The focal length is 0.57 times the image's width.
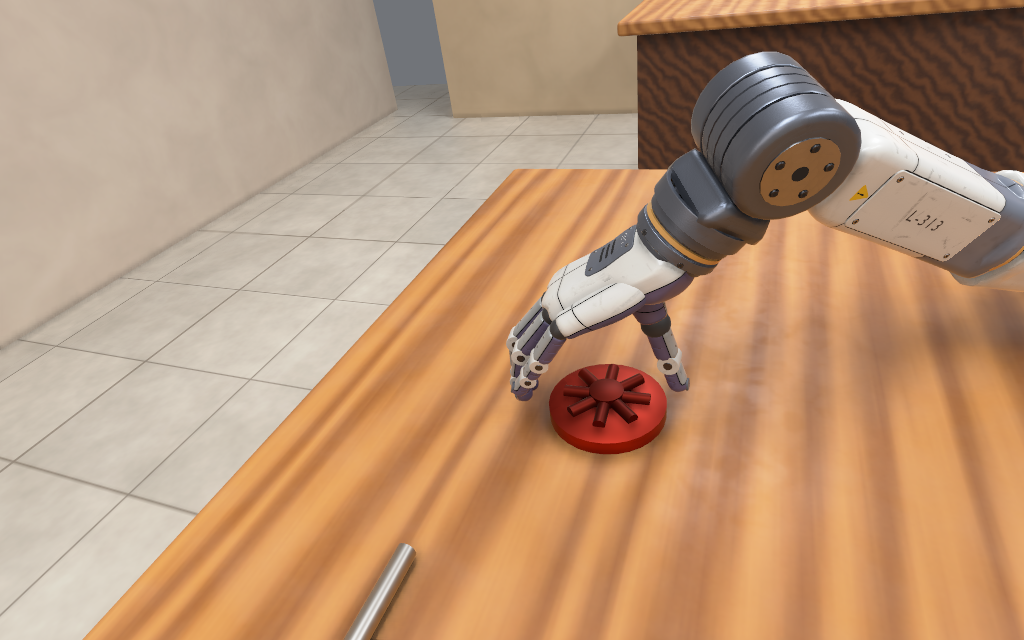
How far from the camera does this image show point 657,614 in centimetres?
35.0

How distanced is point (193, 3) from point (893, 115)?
126.36 inches

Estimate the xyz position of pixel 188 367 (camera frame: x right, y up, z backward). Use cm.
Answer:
(-115.2, -16.9, -211.2)

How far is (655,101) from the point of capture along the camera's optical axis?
6.104 ft

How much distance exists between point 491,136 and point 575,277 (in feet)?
12.16

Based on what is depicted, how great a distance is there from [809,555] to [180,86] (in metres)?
3.51

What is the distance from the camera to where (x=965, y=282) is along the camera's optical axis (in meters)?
0.43

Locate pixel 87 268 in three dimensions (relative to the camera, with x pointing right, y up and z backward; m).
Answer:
(-1.916, 0.232, -2.676)

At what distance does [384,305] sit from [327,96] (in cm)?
241.2

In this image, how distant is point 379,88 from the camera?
4587 millimetres

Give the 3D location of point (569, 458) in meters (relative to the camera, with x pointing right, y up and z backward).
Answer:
(0.044, -0.107, -0.458)

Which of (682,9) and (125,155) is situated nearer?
(682,9)

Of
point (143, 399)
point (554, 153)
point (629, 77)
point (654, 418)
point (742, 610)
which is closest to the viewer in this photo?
point (742, 610)

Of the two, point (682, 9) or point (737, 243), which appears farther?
point (682, 9)

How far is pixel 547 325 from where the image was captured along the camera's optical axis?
0.42m

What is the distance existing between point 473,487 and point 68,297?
290.6cm

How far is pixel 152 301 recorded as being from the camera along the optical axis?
2.57 metres

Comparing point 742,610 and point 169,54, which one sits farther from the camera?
point 169,54

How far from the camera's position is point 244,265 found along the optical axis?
275.5 cm

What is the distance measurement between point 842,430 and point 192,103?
137.04 inches

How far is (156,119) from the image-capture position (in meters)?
2.91

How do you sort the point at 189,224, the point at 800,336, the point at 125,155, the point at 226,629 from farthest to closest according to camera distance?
the point at 189,224 > the point at 125,155 > the point at 800,336 > the point at 226,629

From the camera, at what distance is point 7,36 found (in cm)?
230.9
